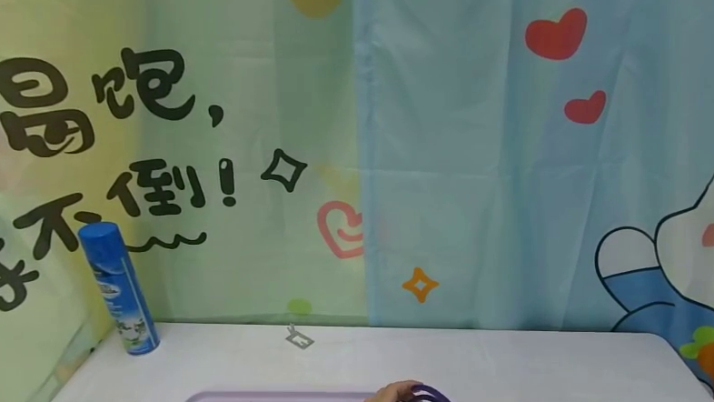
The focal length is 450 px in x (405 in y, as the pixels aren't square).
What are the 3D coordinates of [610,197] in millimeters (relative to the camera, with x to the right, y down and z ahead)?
(395, -6, 682)

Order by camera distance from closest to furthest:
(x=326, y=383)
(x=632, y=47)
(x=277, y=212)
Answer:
(x=632, y=47) < (x=326, y=383) < (x=277, y=212)

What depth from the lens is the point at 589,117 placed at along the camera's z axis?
63.0cm

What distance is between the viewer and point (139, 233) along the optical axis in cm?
74.5

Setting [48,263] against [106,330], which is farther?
[106,330]

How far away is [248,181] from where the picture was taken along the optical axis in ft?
2.286

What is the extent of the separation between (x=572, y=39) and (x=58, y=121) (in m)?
0.649

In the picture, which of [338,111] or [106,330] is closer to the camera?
[338,111]

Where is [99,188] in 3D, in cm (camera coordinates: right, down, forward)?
(-36.4, -1.7, 66.5)

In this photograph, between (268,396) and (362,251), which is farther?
(362,251)

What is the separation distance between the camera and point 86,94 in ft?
1.930

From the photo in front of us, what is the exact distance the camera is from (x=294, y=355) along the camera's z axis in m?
0.715

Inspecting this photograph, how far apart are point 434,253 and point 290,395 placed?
12.97 inches

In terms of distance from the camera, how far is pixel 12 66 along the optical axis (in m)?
0.546

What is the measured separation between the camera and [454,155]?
2.105 ft

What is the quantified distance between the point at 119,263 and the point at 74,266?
7.2cm

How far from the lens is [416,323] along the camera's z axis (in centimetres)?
79.6

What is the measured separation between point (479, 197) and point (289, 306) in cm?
40.4

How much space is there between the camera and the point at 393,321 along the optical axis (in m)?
0.798

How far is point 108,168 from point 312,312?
41.1 centimetres

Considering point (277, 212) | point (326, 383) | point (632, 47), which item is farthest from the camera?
point (277, 212)

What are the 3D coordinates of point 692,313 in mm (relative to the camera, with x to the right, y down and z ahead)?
(542, 200, 678)

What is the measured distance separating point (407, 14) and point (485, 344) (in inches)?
22.03
